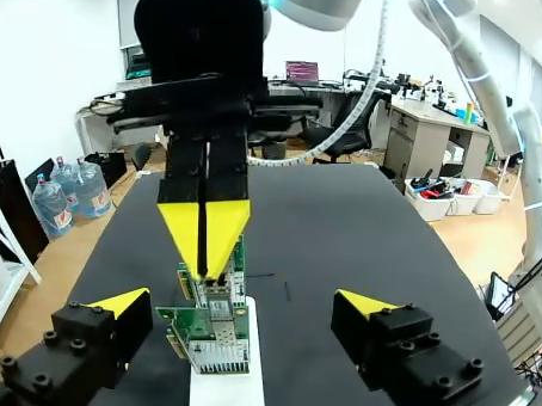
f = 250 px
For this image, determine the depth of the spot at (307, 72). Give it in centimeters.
Around 237.9 cm.
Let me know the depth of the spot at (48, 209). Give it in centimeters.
Somewhere near 129.9 cm.
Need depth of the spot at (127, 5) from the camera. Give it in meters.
Its depth is about 2.031 m.
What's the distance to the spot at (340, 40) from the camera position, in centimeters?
It's about 243.3 cm away.
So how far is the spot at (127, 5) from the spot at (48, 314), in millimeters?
3406 mm or so.
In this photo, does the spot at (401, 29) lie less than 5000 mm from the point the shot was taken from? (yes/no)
Yes
